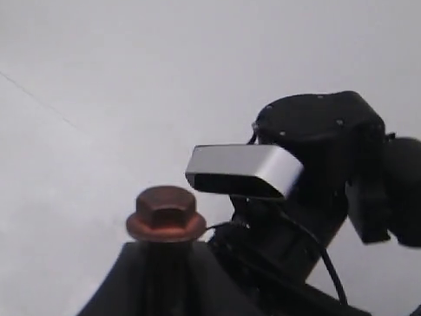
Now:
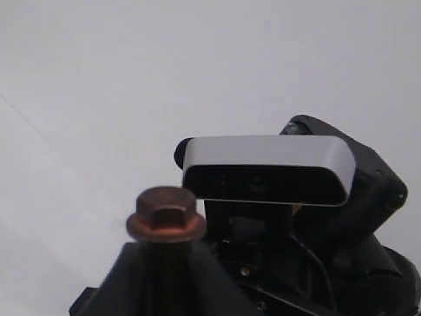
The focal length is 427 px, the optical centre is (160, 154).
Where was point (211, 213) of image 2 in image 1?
moved
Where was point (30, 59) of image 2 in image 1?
[50, 55]
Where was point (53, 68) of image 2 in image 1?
[72, 59]
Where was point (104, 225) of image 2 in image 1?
hidden
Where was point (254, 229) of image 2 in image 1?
moved
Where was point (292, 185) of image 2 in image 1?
moved
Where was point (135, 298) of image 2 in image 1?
on the gripper
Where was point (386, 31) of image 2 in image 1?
out of view
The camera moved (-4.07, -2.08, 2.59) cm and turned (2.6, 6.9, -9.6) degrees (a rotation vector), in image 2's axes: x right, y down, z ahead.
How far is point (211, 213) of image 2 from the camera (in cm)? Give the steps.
Same point in image 1: it moved, so can't triangulate
Depth ~ 22.6 cm
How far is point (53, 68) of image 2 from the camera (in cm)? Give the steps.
Same point in image 1: (72, 59)
Lens distortion: small
Corrected for the turn = (72, 59) rotated by (-2.6, -6.9, 9.6) degrees = (34, 59)
Parallax in x = 34 - 53 = -19 px
Pixels from centre = 34 - 160 = -126 px
Depth = (focal length * move right - pixels from centre * move ahead) / parallax = (427 * (-4.07) - (-126) * 2.59) / (-19) = (-1737.89 - (-326.34)) / (-19) = -1411.55 / (-19) = 74.3 cm
